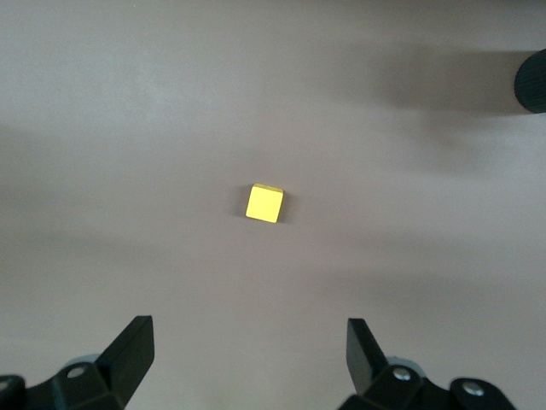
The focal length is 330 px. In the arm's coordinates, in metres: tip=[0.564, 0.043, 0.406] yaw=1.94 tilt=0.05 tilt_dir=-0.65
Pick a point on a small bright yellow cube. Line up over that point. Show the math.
Small bright yellow cube: pixel (266, 198)
Where the gripper would land: (275, 211)
Gap right in the picture ~ -0.014 m
Gap up in the picture ~ 0.022 m
Picture right, in the arm's axes = (cos(yaw), sin(yaw)) = (cos(1.94), sin(1.94)) = (-0.361, 0.933)
Picture up, in the arm's axes = (-sin(yaw), cos(yaw)) = (-0.933, -0.361)
Move = gap right * picture right + gap up * picture up = -0.014 * (-0.361, 0.933) + 0.022 * (-0.933, -0.361) = (-0.015, -0.021) m
Target = tip + move = (0.564, 0.043) + (-0.015, -0.021) = (0.549, 0.022) m
Distance to move = sqrt((-0.015)**2 + (-0.021)**2) = 0.026 m
Lined up already (within 0.02 m)? 0.026 >= 0.02, so no
